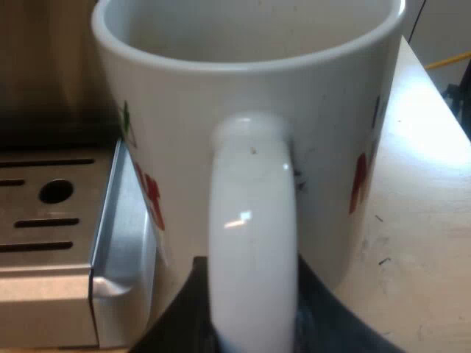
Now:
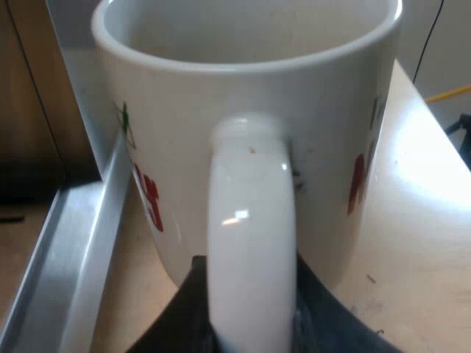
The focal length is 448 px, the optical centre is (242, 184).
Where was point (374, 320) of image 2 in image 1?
[383, 249]
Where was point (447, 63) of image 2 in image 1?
[438, 33]
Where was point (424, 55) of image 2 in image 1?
[416, 25]
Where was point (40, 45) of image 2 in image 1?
hidden
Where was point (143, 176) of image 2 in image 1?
on the gripper
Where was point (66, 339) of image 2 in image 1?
[144, 255]
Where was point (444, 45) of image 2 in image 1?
[435, 16]
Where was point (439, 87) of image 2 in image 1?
[429, 57]
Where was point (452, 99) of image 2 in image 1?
[441, 69]
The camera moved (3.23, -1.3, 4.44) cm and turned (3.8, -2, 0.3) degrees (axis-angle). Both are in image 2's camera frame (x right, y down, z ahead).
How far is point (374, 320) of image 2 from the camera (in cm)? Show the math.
Match in image 1: (383, 249)
Lens distortion: small
Without the rotation = (383, 249) rotated by (-3.8, 2, -0.3) degrees = (403, 280)
Parallax in y = 280 − 320 = -40 px
Pixels from centre = 280 − 184 = 96 px
Depth = (focal length × move down − pixels from centre × move ahead) / parallax = (448 × (-1.3) − 96 × 4.44) / (-40) = (-582.4 − 426.24) / (-40) = -1008.64 / (-40) = 25.2 cm
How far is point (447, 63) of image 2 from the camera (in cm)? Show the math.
Match in image 1: (438, 33)
Lens distortion: small
Without the rotation = (438, 33) rotated by (-3.8, 2, -0.3) degrees = (452, 62)
Parallax in x = 452 − 447 = 5 px, too small to triangulate
Depth by eye ≈ 110.9 cm
